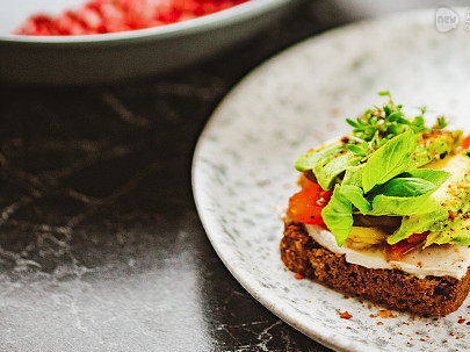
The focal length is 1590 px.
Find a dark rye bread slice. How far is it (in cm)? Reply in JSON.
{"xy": [380, 279], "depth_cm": 53.9}
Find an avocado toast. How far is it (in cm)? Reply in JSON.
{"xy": [397, 214], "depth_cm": 52.8}
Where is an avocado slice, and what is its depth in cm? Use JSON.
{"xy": [443, 198], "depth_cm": 54.2}
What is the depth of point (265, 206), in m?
0.577
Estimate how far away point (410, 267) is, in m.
0.534
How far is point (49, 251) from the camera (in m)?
0.577
